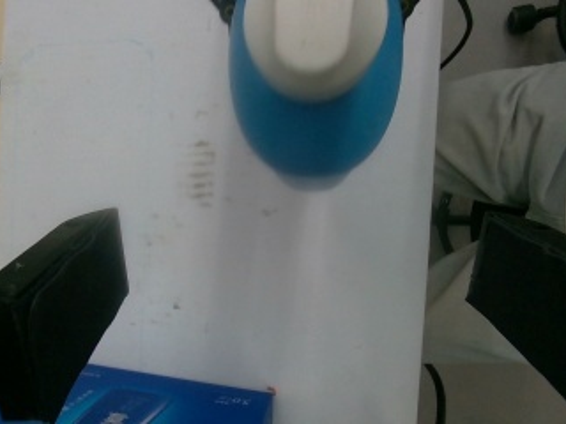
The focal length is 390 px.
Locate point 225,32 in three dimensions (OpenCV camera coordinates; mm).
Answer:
(-62, -192, 407)

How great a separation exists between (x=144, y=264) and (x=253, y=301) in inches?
5.14

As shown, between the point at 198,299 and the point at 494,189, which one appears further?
the point at 494,189

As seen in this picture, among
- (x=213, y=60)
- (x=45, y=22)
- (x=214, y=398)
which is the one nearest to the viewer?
(x=214, y=398)

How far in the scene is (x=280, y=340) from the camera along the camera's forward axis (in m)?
0.40

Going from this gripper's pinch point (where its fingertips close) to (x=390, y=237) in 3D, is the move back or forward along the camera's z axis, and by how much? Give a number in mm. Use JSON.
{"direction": "forward", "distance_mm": 274}

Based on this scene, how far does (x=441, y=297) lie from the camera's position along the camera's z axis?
20.35 inches

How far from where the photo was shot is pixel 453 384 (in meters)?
1.00

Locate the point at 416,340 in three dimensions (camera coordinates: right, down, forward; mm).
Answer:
(130, 126, 385)

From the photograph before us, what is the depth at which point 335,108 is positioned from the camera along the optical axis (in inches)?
4.05

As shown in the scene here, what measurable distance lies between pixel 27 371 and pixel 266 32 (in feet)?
0.27

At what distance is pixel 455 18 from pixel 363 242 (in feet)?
2.88

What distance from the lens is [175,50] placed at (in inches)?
16.34

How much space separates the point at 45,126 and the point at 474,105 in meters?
0.53

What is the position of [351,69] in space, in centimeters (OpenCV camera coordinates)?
(1.5, -3.2, 8.7)

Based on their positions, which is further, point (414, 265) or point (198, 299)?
point (198, 299)

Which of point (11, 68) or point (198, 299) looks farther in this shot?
point (11, 68)

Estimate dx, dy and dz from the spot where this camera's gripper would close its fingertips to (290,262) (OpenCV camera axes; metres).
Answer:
(0.005, 0.045, 0.286)

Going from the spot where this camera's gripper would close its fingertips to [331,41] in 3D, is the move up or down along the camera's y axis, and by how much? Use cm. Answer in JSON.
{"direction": "up", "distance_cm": 4.4}

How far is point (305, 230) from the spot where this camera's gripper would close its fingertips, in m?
0.28

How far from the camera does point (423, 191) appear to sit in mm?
384

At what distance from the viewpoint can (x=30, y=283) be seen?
6.0 centimetres

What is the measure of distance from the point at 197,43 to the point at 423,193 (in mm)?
285

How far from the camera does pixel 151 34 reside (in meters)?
0.42

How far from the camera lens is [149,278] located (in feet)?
1.38

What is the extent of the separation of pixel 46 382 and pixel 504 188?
57.5 cm

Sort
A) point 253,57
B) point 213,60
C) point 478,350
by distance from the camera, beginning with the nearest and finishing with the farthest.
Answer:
point 253,57, point 213,60, point 478,350
